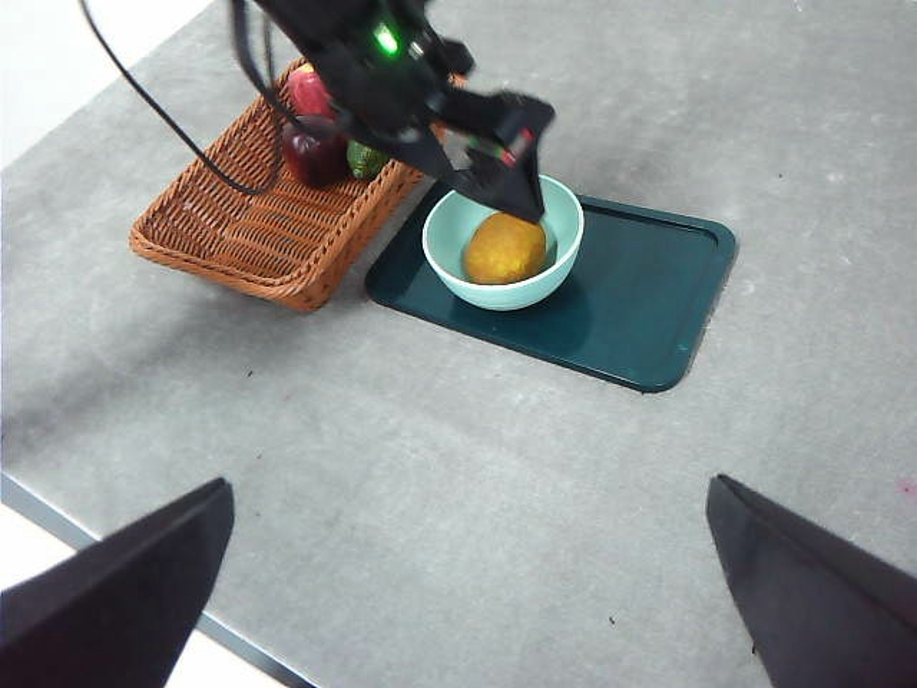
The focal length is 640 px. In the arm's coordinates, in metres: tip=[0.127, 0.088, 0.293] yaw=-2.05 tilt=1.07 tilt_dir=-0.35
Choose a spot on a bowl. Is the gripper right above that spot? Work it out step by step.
Bowl: at (446, 244)
Spot straight below the gripper: below the image
Error right in the image ≈ -0.067 m
Error up in the image ≈ 0.313 m
Image right, in the arm's axes = (cos(yaw), sin(yaw)) = (cos(-2.05), sin(-2.05)) = (-0.461, -0.887)
Image up, in the arm's axes = (-sin(yaw), cos(yaw)) = (0.887, -0.461)
Move = error right * image right + error up * image up = -0.067 * (-0.461, -0.887) + 0.313 * (0.887, -0.461) = (0.309, -0.085) m
Target = tip + move = (0.127, 0.088) + (0.309, -0.085) = (0.436, 0.003) m
Length of the move = sqrt(0.309^2 + (-0.085)^2) = 0.320 m
Lined up (within 0.02 m)? 0.320 >= 0.02, so no
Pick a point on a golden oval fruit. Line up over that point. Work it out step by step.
Golden oval fruit: at (506, 250)
Spot straight below the gripper: below the image
Error right in the image ≈ -0.020 m
Error up in the image ≈ 0.293 m
Image right, in the arm's axes = (cos(yaw), sin(yaw)) = (cos(-2.05), sin(-2.05)) = (-0.461, -0.887)
Image up, in the arm's axes = (-sin(yaw), cos(yaw)) = (0.887, -0.461)
Move = error right * image right + error up * image up = -0.020 * (-0.461, -0.887) + 0.293 * (0.887, -0.461) = (0.269, -0.117) m
Target = tip + move = (0.127, 0.088) + (0.269, -0.117) = (0.396, -0.029) m
Length of the move = sqrt(0.269^2 + (-0.117)^2) = 0.293 m
Lined up before moving (within 0.02 m)? 0.293 >= 0.02, so no
